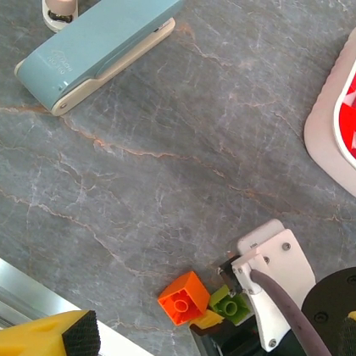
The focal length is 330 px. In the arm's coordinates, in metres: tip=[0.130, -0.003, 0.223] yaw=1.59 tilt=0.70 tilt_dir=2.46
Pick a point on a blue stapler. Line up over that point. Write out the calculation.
Blue stapler: at (96, 51)
Spot straight below the gripper: (102, 260)
Error right in the image ≈ -0.014 m
Error up in the image ≈ 0.159 m
Image right, in the arm's axes = (cos(yaw), sin(yaw)) = (cos(1.59), sin(1.59)) = (-0.019, 1.000)
Image up, in the arm's axes = (-sin(yaw), cos(yaw)) = (-1.000, -0.019)
Move = error right · image right + error up · image up = -0.014 · (-0.019, 1.000) + 0.159 · (-1.000, -0.019) = (-0.159, -0.017) m
Target = tip + move = (0.130, -0.003) + (-0.159, -0.017) = (-0.029, -0.020) m
Distance to move = √((-0.159)² + (-0.017)²) = 0.160 m
Lined up before moving (within 0.02 m)? 0.160 ≥ 0.02, so no
